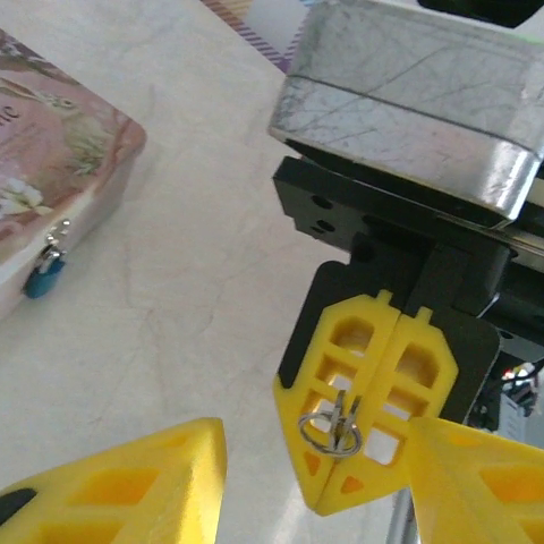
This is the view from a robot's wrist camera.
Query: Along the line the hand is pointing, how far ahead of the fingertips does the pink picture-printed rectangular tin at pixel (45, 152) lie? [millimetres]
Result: About 240 millimetres along the axis.
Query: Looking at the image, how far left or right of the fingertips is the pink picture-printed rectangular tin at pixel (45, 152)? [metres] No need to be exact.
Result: Roughly 0.18 metres to the left.
